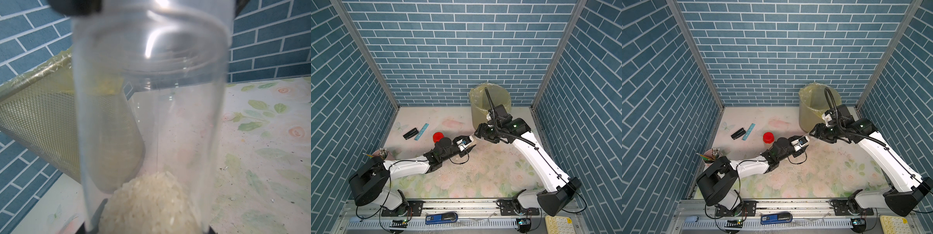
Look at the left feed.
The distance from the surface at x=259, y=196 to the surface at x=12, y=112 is 40.9 centimetres.
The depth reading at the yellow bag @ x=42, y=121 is 18.7 centimetres.
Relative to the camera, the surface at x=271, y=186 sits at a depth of 24.2 centimetres.
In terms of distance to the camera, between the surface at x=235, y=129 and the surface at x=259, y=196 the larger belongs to the surface at x=235, y=129.
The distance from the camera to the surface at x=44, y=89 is 16.4 centimetres.
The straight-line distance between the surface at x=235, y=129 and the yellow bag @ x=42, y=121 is 41.4 centimetres.
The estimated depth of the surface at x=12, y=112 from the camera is 16.6 centimetres.
